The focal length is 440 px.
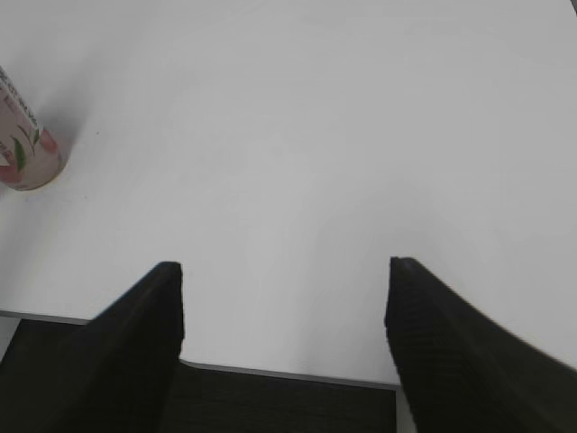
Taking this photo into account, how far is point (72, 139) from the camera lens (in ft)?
1.582

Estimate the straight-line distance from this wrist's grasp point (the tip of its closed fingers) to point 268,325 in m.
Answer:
0.246

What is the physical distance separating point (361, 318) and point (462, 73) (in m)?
0.314

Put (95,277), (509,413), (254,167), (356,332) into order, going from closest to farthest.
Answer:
(509,413), (356,332), (95,277), (254,167)

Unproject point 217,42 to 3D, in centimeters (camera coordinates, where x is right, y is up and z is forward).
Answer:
(-9.2, 19.8, 56.2)

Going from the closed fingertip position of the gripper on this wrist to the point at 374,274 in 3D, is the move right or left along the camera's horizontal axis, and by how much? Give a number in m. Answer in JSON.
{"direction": "right", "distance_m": 0.072}

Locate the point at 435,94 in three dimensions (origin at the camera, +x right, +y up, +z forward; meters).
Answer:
(0.160, 0.116, 0.490)

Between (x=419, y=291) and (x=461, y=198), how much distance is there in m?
0.341

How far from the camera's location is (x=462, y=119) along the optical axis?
466 millimetres

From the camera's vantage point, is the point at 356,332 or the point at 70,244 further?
the point at 70,244

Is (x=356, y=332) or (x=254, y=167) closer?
(x=356, y=332)

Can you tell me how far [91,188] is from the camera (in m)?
0.443

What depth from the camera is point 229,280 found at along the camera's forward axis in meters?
0.378

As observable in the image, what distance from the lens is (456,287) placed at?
0.364 meters

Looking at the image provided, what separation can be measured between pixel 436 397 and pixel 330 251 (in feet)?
0.985

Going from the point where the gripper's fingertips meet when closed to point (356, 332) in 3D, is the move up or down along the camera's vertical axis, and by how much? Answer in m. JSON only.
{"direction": "down", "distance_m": 0.079}

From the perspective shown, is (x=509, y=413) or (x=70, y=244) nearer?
(x=509, y=413)

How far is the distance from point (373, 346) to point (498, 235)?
150 millimetres

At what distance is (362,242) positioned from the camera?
15.43 inches

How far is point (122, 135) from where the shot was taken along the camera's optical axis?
0.481m

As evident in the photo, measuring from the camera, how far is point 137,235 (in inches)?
16.08

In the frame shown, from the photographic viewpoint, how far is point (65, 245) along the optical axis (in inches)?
16.02

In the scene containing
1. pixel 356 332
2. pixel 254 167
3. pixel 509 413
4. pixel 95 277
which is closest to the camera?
pixel 509 413

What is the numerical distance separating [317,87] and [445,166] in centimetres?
17.1

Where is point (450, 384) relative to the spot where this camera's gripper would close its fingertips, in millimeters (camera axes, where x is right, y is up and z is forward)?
(30, -8, -40)

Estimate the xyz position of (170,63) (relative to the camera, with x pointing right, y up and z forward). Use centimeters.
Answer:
(-14.7, 16.7, 54.4)
